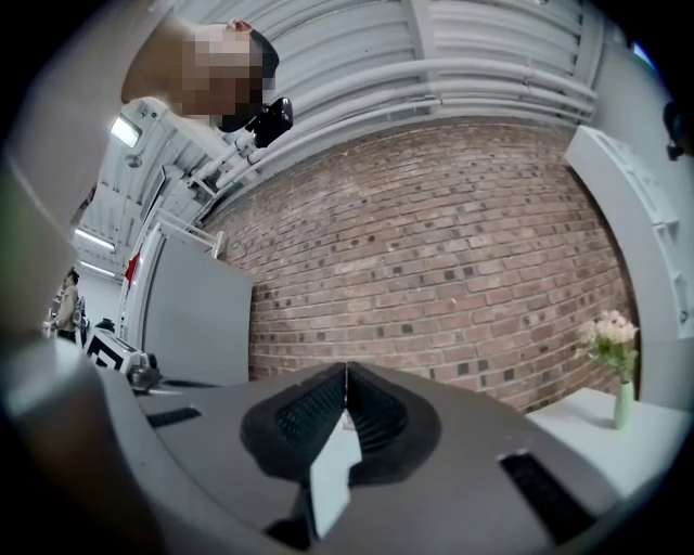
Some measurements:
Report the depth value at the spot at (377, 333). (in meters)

Estimated at 0.610 m.

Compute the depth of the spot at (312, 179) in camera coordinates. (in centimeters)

The depth is 106.0 cm.

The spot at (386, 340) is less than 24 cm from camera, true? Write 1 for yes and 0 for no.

0

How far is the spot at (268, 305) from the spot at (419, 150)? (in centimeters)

Looks like 129.2 cm.

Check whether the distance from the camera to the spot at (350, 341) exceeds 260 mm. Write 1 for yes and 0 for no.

1

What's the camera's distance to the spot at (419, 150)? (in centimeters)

82.7 cm, roughly.

